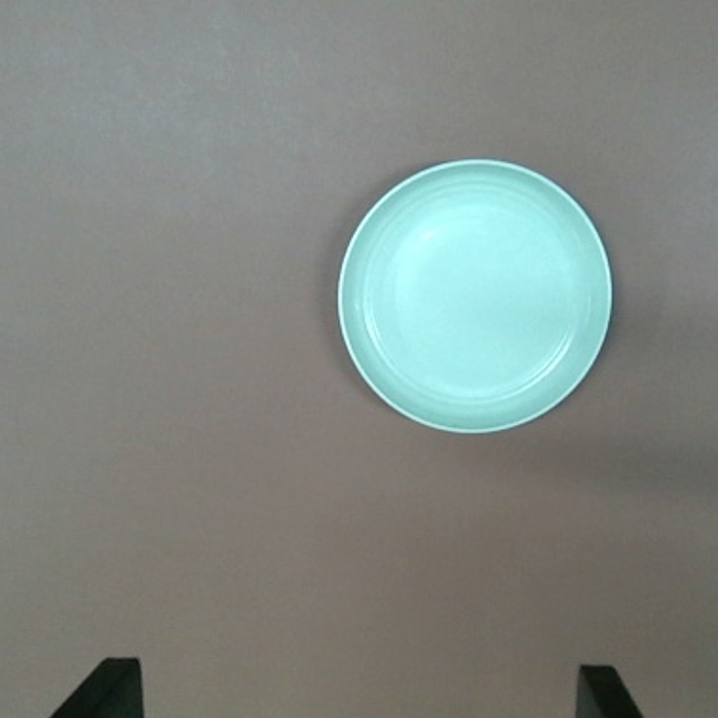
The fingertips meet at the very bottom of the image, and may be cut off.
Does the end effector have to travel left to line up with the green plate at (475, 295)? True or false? false
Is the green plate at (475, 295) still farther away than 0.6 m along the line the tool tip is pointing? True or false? false
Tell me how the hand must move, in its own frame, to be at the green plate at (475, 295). 0.060 m to the right / 0.123 m up / 0.406 m forward
